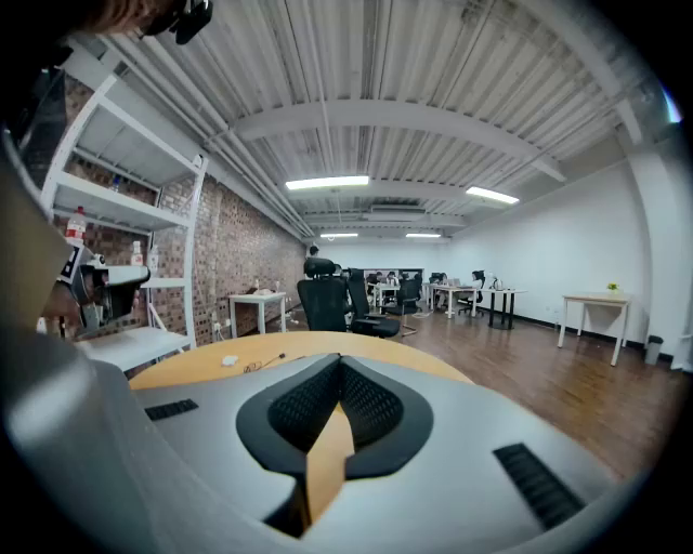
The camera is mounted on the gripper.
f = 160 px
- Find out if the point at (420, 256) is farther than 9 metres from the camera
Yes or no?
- no
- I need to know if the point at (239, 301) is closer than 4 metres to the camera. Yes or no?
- yes
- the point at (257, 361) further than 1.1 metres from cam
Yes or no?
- no
